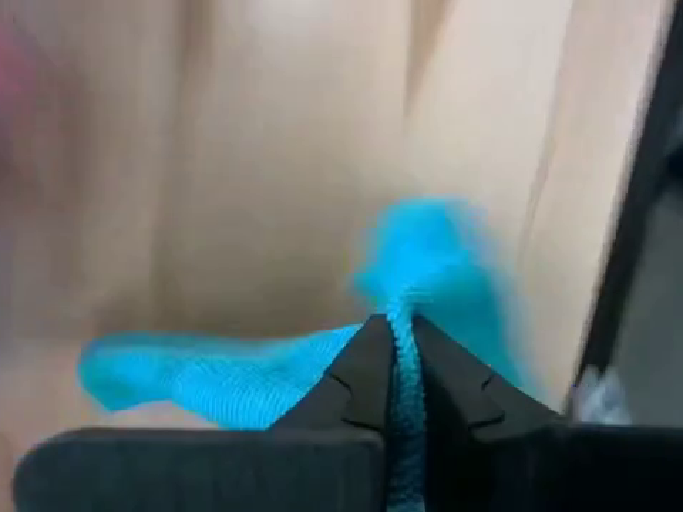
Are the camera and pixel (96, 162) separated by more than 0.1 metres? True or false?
true
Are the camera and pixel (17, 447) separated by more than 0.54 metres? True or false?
false
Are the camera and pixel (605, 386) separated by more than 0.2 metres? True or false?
true
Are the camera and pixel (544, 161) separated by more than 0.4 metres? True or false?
false
